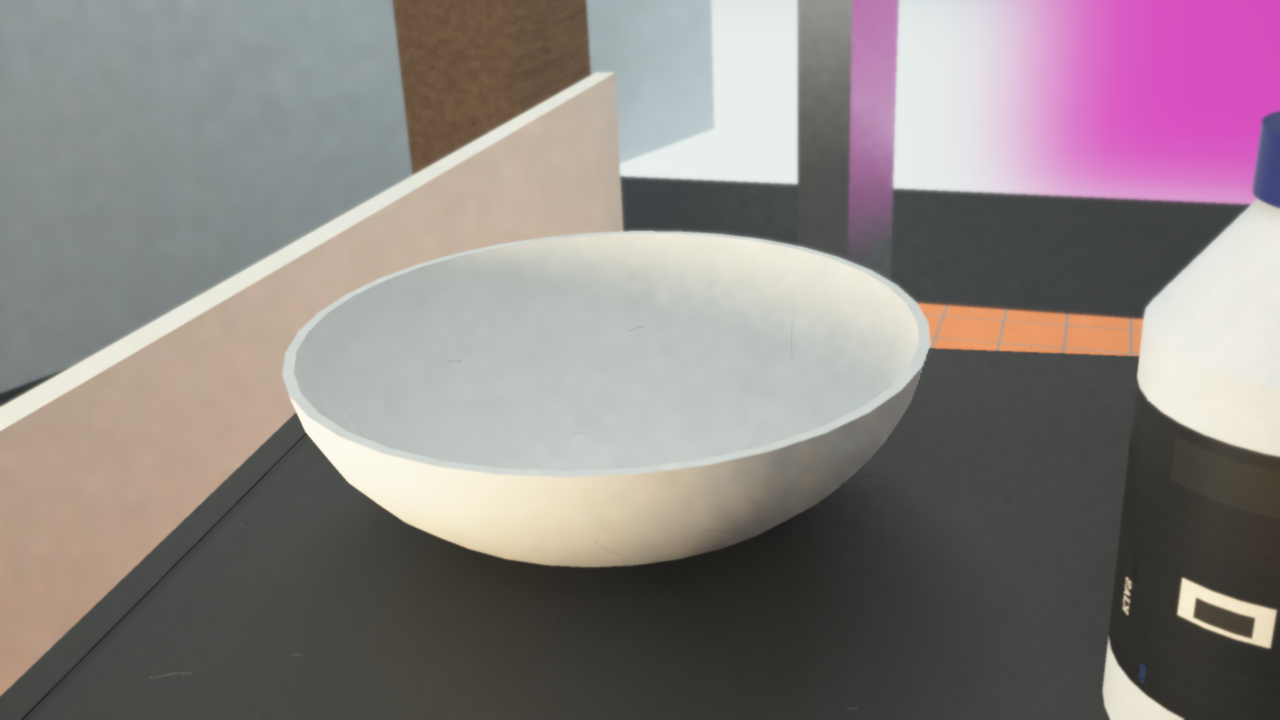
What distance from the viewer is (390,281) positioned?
419 mm

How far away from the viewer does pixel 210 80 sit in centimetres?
370.6

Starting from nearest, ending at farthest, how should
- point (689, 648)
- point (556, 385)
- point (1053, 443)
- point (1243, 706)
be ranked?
point (1243, 706), point (689, 648), point (1053, 443), point (556, 385)

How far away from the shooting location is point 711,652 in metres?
0.315

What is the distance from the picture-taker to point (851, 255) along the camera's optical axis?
3.169m

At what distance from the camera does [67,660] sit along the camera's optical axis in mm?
323

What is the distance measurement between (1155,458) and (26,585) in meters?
0.551

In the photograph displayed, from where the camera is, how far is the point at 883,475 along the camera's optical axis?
1.285 ft

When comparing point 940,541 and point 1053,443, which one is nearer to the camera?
point 940,541

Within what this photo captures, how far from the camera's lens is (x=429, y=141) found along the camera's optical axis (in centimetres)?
281.3

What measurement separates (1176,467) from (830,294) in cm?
17.8

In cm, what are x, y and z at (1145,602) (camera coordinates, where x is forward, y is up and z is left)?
(26.5, -4.8, -10.1)

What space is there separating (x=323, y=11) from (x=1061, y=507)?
12.797 ft

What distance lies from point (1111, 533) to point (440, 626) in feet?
0.587

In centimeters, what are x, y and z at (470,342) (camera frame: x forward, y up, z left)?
(43.5, 0.6, 5.5)

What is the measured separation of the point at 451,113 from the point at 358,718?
2.564 metres

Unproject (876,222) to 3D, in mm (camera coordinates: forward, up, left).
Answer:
(3497, 362, -622)

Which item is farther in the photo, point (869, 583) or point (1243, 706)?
point (869, 583)

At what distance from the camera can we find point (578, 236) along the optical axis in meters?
0.450

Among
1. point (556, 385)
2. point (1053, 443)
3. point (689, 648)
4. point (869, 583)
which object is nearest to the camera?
point (689, 648)

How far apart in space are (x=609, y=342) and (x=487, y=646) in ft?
0.488

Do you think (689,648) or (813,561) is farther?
(813,561)

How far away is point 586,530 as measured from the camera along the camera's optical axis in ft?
0.992
